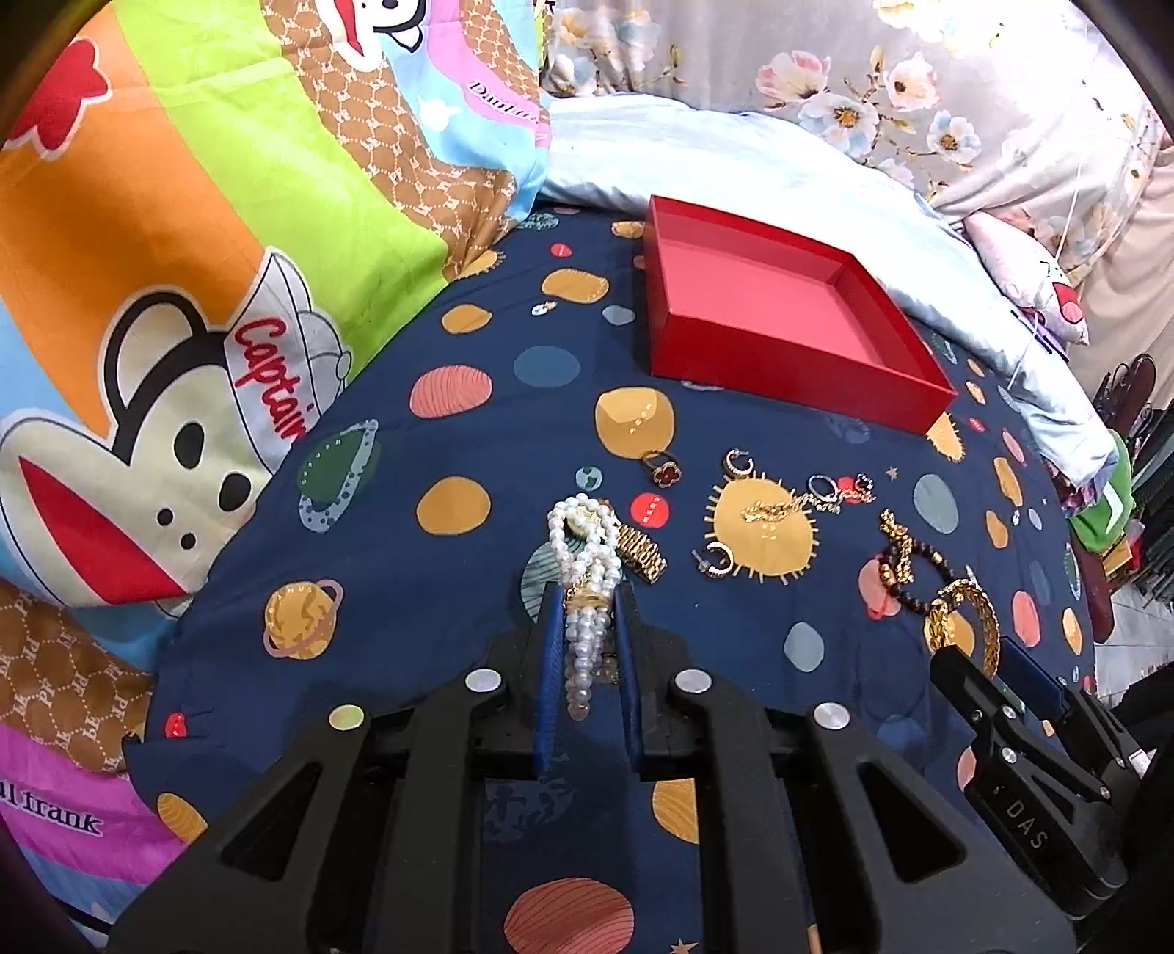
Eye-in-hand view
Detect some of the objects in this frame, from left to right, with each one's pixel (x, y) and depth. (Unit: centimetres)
1. gold ring: [577, 598]; 11.8 cm
2. light blue blanket: [617, 153]; 49.0 cm
3. gold hoop earring: [712, 570]; 20.5 cm
4. red box: [735, 302]; 35.7 cm
5. dark beaded bracelet: [891, 556]; 22.3 cm

